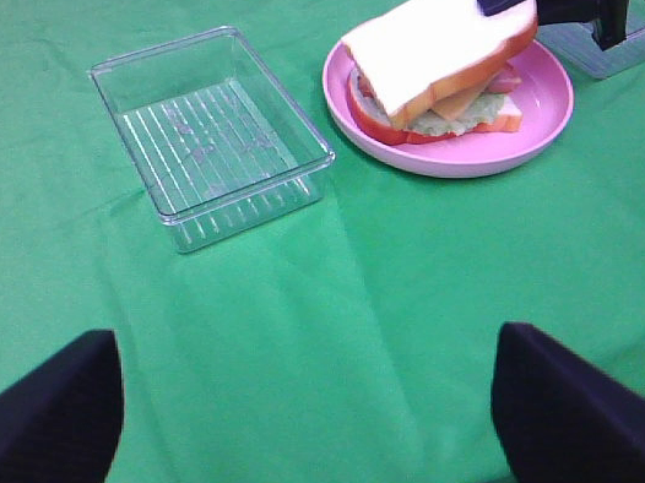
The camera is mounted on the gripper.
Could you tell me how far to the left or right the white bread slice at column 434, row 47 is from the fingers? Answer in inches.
Something like 4.1 inches to the right.
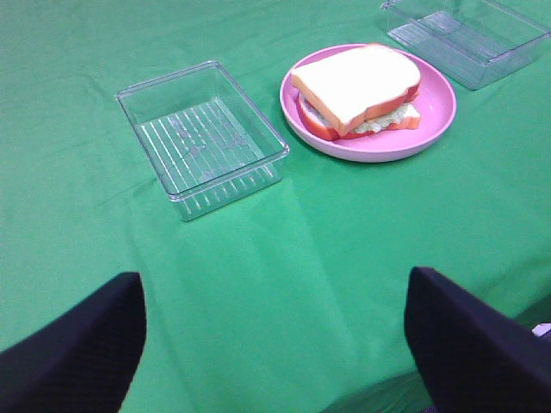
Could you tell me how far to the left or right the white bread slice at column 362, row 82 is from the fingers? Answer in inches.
Something like 4.4 inches to the right.
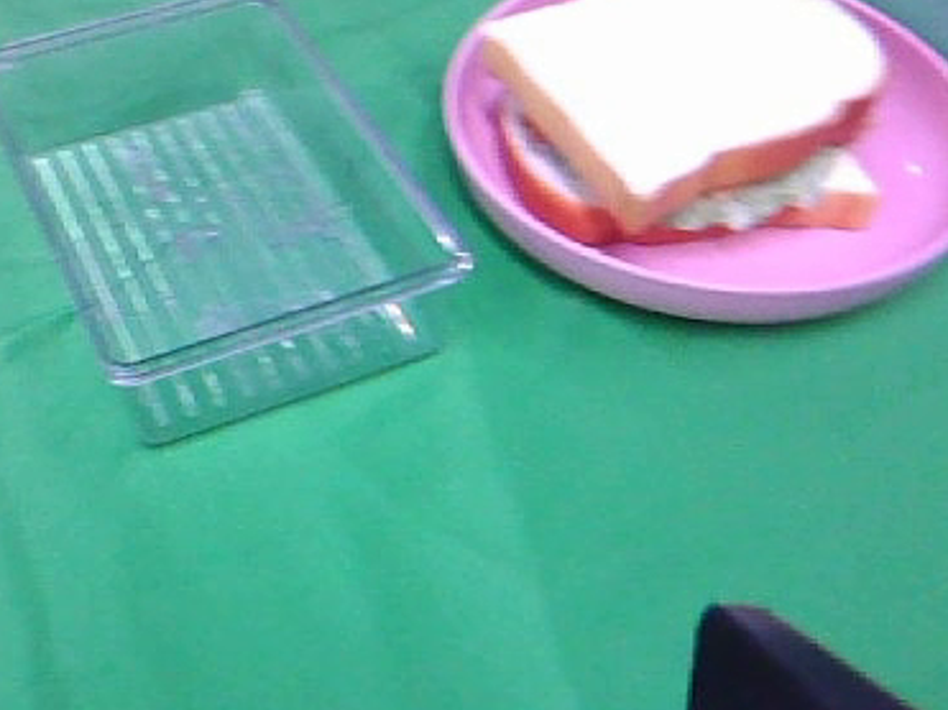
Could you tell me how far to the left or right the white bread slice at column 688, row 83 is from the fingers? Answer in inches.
Something like 6.3 inches to the right.
